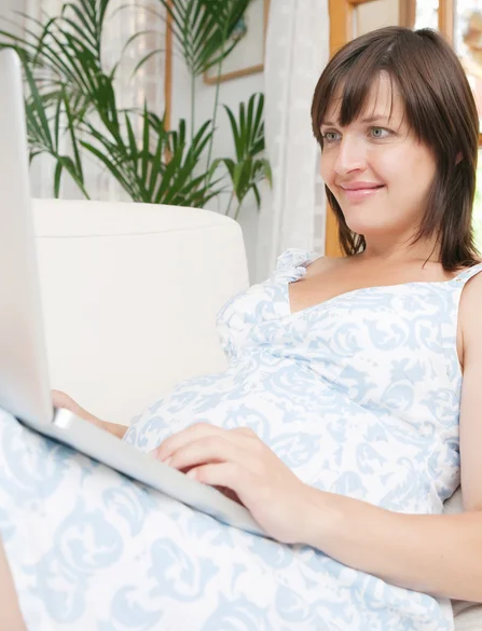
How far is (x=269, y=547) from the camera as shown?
73cm

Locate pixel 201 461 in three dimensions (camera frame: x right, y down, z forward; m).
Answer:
(-0.04, 0.13, 0.72)

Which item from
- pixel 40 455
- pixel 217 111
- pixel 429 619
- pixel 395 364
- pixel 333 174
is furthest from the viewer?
pixel 217 111

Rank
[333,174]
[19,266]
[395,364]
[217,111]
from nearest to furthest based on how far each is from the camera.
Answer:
[19,266], [395,364], [333,174], [217,111]

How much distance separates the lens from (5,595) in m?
0.59

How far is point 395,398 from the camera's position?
1020 mm

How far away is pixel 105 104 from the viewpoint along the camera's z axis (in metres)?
3.21

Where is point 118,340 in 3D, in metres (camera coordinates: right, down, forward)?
(-0.22, 0.04, 1.40)

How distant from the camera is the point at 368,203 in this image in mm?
1175

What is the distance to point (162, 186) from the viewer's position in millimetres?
3177

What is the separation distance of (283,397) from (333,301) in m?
0.20

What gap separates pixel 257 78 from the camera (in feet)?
11.7

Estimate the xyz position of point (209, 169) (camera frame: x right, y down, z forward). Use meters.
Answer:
(-0.14, -0.63, 3.40)

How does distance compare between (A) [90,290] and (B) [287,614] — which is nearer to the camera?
(B) [287,614]

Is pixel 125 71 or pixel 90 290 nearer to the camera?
pixel 90 290

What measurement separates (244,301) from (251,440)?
1.70 feet

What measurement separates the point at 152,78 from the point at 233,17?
81 cm

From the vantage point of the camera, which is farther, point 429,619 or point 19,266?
point 429,619

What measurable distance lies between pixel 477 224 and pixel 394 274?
5.19 ft

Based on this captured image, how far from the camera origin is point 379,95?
3.74 ft

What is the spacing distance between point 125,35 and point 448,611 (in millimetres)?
3703

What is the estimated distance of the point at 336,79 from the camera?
119 centimetres

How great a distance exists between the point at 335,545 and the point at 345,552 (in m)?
0.02
